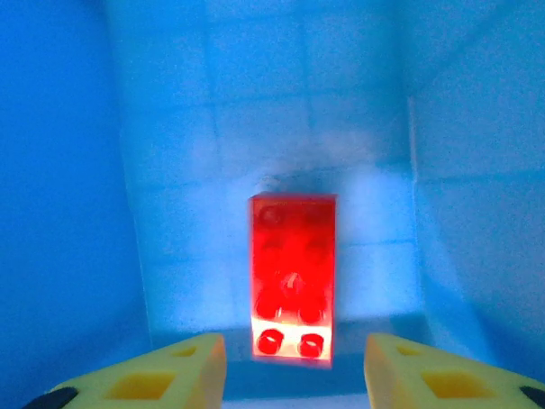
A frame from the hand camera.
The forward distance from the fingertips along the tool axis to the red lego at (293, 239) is 5 cm.
